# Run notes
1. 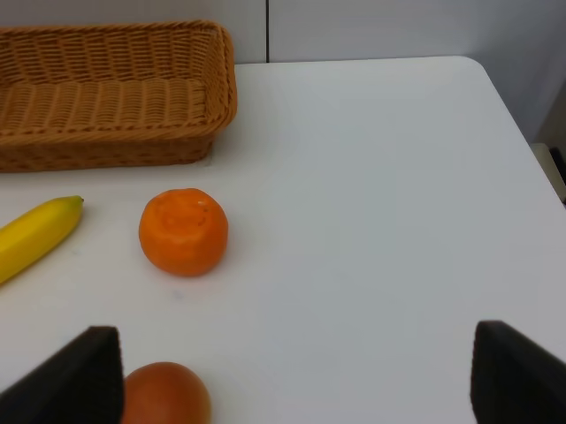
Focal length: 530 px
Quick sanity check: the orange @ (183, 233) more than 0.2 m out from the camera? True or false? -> True
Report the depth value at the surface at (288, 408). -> That's 0.377 m.
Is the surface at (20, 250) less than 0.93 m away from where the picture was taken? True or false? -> True
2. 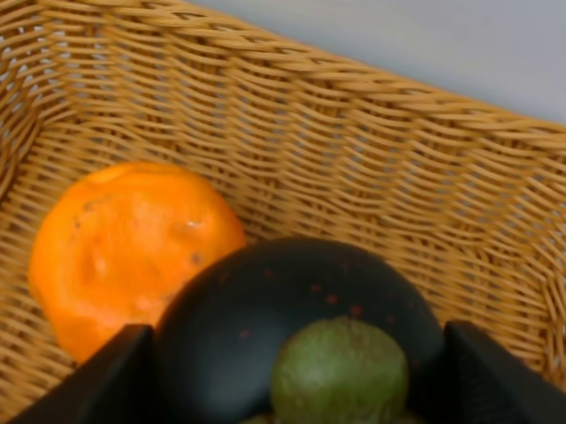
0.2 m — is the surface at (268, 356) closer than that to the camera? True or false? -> True
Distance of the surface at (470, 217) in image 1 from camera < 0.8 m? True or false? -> True
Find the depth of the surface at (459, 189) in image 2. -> The camera is 0.219 m from the surface at (459, 189) in image 2.
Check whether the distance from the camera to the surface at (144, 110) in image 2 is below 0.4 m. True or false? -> True
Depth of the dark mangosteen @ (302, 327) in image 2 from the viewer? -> 0.090 m.
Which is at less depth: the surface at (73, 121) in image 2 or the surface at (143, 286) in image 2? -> That's the surface at (143, 286) in image 2.
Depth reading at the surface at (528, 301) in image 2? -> Looks like 0.231 m.
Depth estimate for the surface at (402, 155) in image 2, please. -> The surface at (402, 155) in image 2 sits about 0.213 m away.
